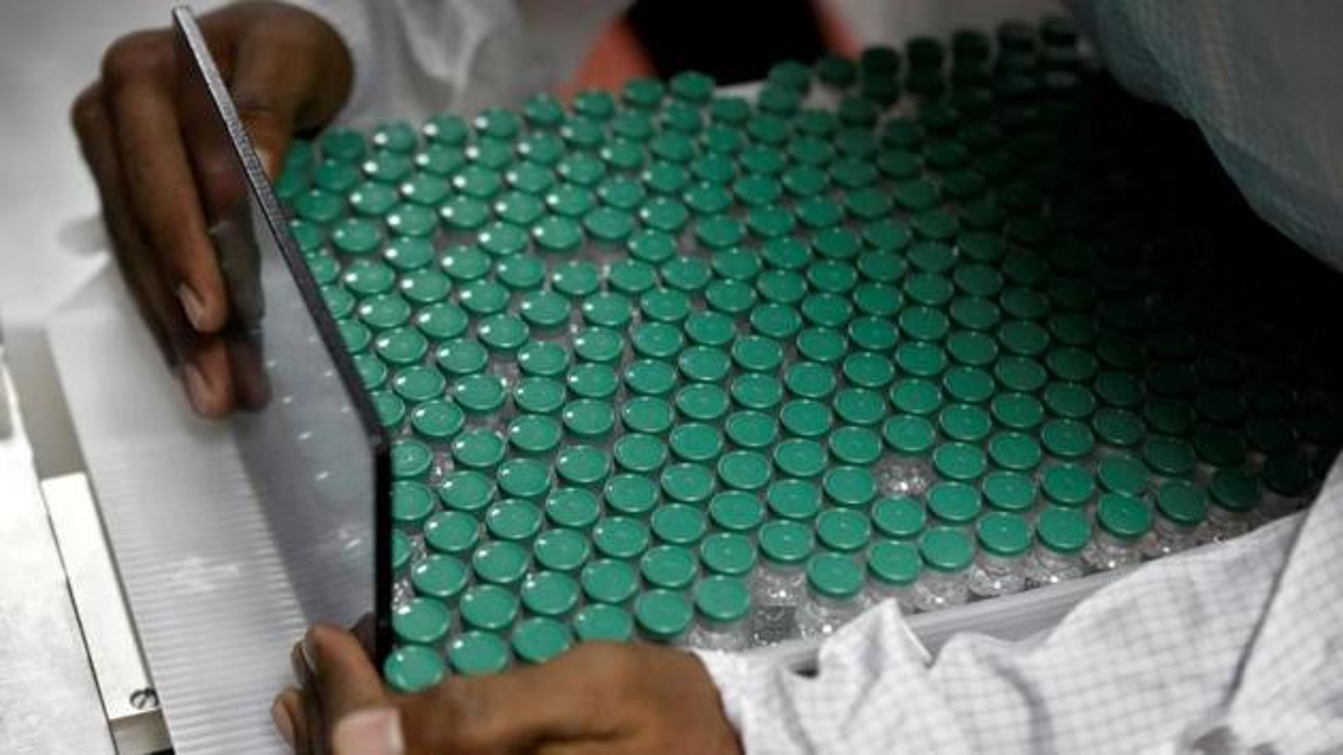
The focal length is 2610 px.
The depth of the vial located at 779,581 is 713 millimetres.
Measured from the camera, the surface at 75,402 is 775 millimetres away.
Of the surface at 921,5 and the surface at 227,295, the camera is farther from the surface at 921,5.
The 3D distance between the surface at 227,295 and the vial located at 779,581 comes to 183 millimetres.
